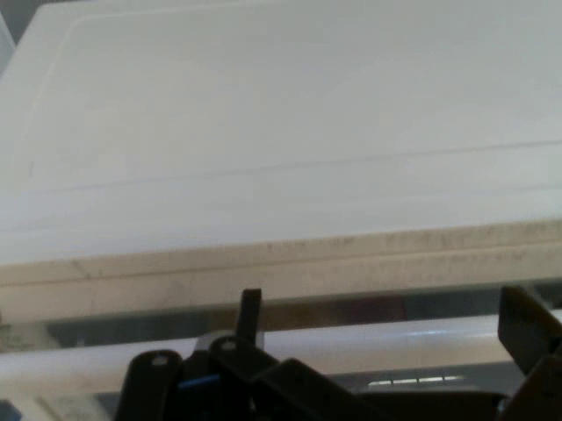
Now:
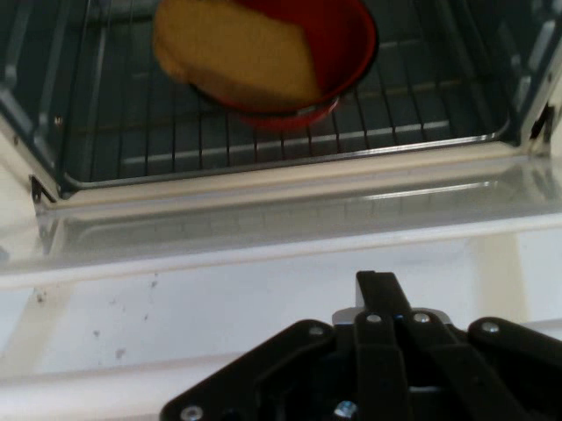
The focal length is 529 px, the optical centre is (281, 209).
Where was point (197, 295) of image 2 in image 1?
out of view
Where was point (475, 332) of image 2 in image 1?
on the gripper
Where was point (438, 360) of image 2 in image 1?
on the gripper
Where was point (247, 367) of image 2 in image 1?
on the gripper
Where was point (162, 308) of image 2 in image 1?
out of view
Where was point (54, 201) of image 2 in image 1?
out of view
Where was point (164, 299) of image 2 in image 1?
out of view
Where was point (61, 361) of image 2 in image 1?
out of view
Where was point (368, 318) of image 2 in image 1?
on the gripper
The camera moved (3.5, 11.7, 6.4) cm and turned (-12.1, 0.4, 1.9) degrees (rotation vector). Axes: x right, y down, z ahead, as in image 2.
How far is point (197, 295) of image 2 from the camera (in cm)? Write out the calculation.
Match in image 1: out of view, so can't triangulate
Depth ≈ 42.4 cm
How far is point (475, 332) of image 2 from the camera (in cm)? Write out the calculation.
Match in image 1: it moves with the camera, so can't triangulate
Depth ≈ 13.2 cm
